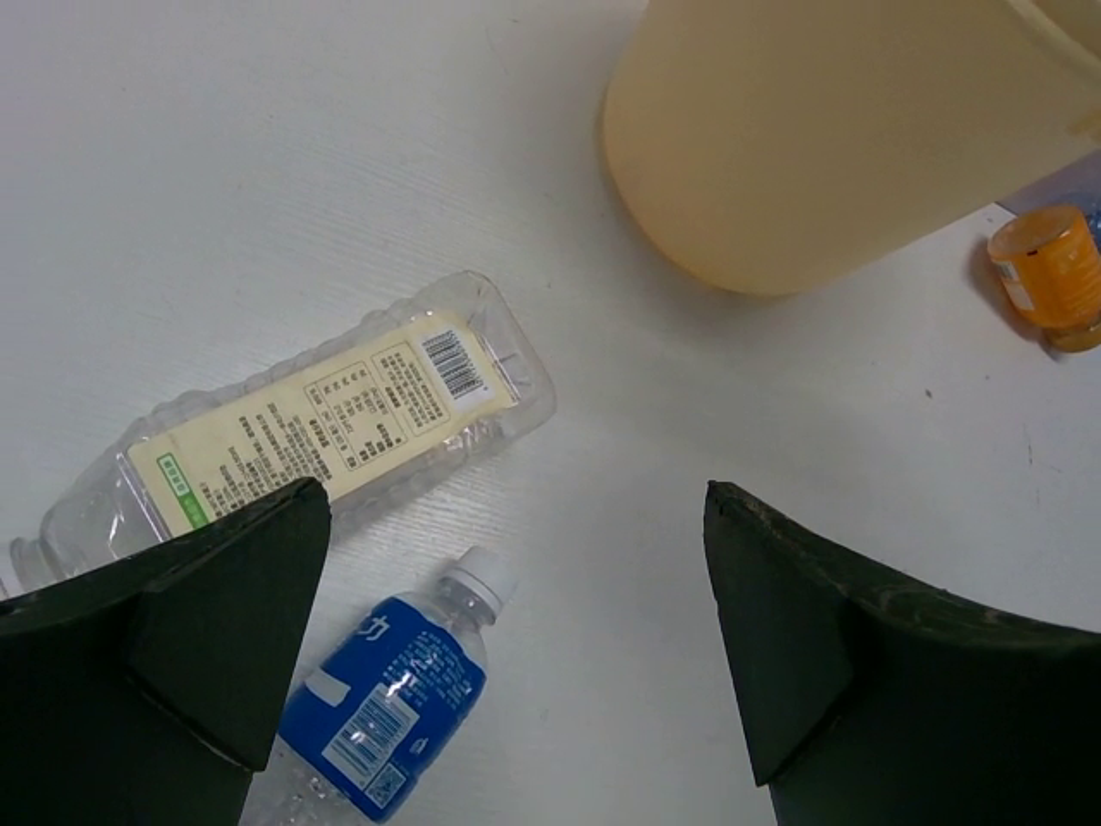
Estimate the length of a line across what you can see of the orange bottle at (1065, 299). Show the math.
Physical span ~ 12.5 cm
Opposite edges: (1026, 212), (1087, 348)
Span in pixels = sqrt((1087 - 1026)**2 + (348 - 212)**2) = 149 px
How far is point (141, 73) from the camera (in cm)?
34.6
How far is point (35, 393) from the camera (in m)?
0.295
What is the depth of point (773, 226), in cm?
36.9
